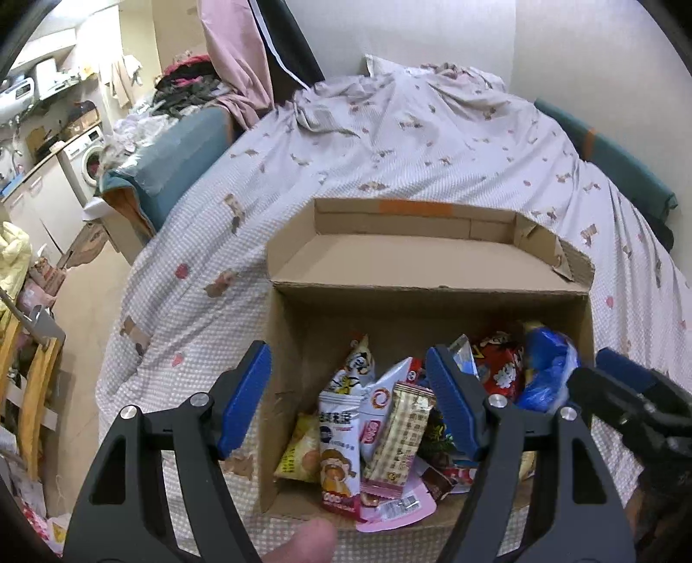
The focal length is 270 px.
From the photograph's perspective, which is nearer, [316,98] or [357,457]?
[357,457]

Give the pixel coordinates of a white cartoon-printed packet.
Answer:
(340, 433)

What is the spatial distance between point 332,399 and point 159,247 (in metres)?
0.34

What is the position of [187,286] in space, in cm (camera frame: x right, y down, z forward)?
(-23.0, 1.2, 33.6)

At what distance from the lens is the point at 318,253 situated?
25.4 cm

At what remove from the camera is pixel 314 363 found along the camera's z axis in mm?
264

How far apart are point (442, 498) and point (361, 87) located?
1212mm

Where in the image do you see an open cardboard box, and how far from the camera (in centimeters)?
[433,308], 22.4 centimeters

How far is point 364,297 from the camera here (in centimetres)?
20.3

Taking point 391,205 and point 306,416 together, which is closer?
point 306,416

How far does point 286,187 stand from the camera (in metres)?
0.52

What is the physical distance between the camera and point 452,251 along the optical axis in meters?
0.27

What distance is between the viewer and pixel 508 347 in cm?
20.2

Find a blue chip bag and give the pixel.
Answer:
[547, 368]

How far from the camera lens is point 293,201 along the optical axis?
44.3 centimetres

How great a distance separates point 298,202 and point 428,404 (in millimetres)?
375

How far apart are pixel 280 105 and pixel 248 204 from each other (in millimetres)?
745

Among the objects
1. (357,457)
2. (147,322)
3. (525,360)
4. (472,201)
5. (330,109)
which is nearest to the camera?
(357,457)

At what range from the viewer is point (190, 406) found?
67mm

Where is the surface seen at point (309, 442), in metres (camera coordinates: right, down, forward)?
(-0.029, 0.128, 0.179)

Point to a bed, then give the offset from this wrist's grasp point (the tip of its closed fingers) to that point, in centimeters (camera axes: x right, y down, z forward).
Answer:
(433, 143), offset (24.6, -42.0, 53.7)

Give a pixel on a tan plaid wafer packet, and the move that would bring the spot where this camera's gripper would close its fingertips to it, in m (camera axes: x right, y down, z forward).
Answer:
[400, 438], offset (0.039, 0.082, 0.036)

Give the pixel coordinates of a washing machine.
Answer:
[89,163]
